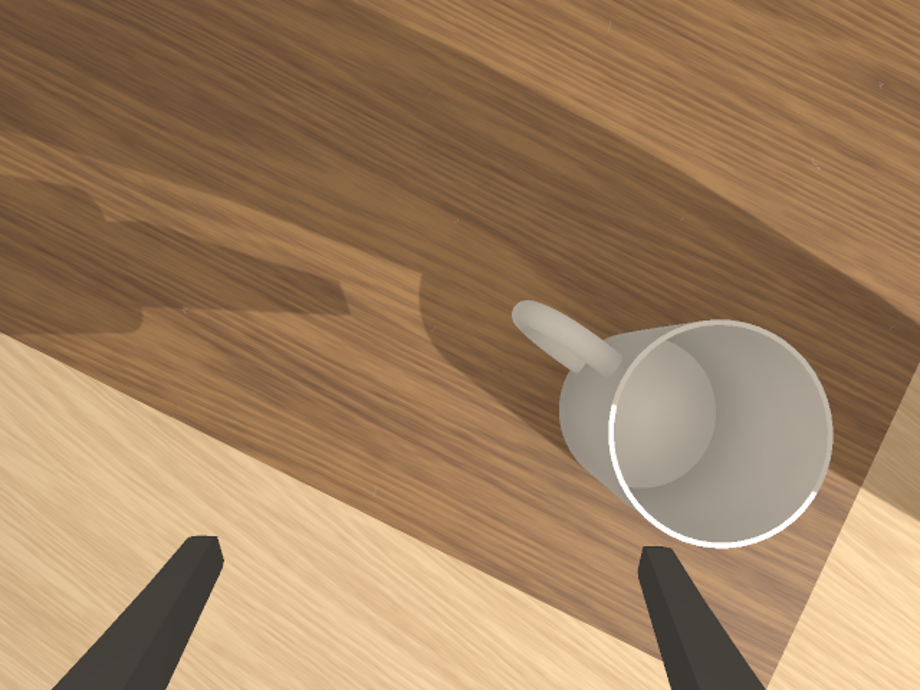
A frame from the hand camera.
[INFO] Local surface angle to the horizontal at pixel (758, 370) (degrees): 90 degrees
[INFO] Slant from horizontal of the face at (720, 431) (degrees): 88 degrees
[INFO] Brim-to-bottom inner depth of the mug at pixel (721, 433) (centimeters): 7.3 centimetres
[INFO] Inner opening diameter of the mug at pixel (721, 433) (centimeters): 7.2 centimetres
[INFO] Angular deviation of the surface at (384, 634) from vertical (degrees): 90 degrees
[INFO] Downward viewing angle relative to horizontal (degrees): 88 degrees
